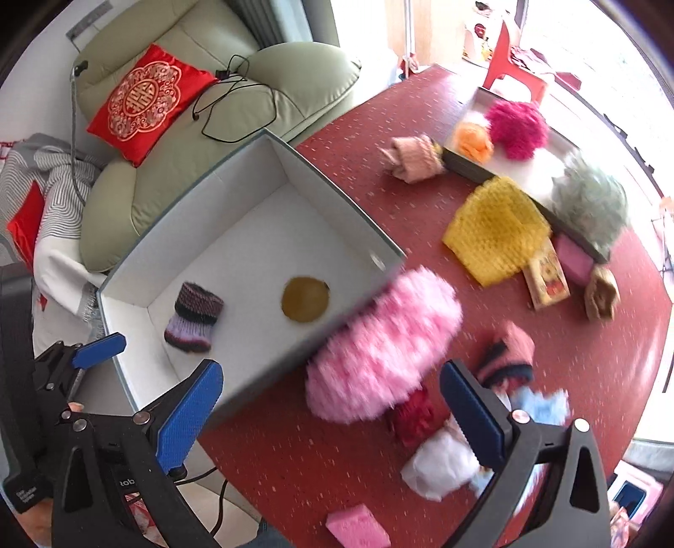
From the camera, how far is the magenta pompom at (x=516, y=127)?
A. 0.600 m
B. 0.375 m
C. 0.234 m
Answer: C
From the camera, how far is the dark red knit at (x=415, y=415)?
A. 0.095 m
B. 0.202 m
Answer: B
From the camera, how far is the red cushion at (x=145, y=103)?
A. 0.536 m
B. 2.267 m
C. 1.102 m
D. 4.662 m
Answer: A
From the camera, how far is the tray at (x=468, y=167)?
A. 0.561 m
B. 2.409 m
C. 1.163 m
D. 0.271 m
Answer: D
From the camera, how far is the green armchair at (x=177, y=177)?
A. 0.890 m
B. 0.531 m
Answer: B
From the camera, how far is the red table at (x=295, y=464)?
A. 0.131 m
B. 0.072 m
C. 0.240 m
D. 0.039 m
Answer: C
